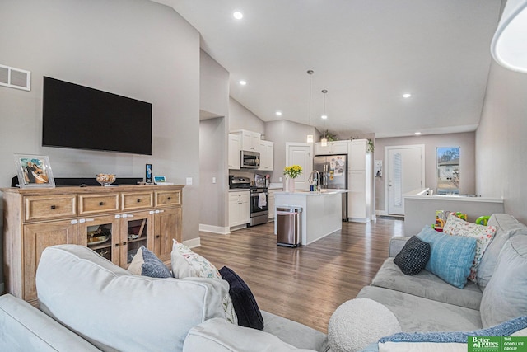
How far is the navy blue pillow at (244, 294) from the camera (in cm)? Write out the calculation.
Edges: (230, 268), (252, 328)
True size ≈ 27.2 cm
Size in the image = sqrt((252 - 230)^2 + (328 - 268)^2) = 64 px
Focal length ≈ 270 px
Distance from the camera = focal length * true size / size in the image = 270 * 27.2 / 64 = 114.8 cm
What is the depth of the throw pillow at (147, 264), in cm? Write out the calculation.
Edges: (135, 252), (172, 277)
True size ≈ 17.1 cm
Size in the image = sqrt((172 - 135)^2 + (277 - 252)^2) = 45 px
Distance from the camera = focal length * true size / size in the image = 270 * 17.1 / 45 = 102.6 cm
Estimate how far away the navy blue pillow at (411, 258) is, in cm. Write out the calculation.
Edges: (427, 242), (403, 273)
True size ≈ 30.2 cm
Size in the image = sqrt((427 - 403)^2 + (273 - 242)^2) = 39 px
Distance from the camera = focal length * true size / size in the image = 270 * 30.2 / 39 = 209.1 cm
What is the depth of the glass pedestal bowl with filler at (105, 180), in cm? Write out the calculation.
Edges: (95, 178), (115, 179)
True size ≈ 22.7 cm
Size in the image = sqrt((115 - 95)^2 + (179 - 178)^2) = 20 px
Distance from the camera = focal length * true size / size in the image = 270 * 22.7 / 20 = 306.4 cm
